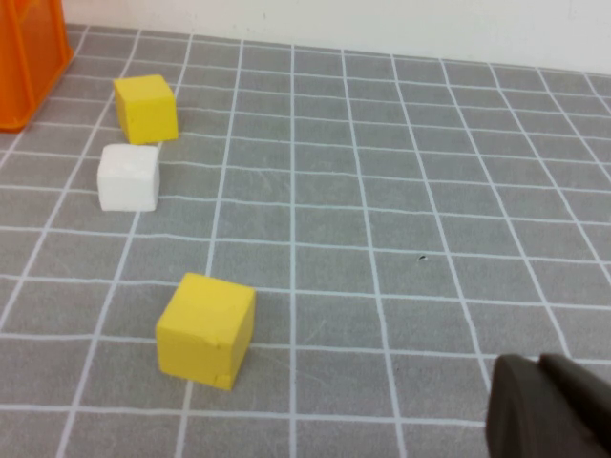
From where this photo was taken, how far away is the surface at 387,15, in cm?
roughly 56.3 centimetres
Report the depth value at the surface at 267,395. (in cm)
roughly 26.9 centimetres
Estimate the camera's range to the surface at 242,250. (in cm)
roughly 34.1 centimetres
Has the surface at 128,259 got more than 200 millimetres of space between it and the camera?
yes
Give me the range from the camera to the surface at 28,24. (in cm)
roughly 38.9 centimetres
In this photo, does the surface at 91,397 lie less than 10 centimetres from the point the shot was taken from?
no
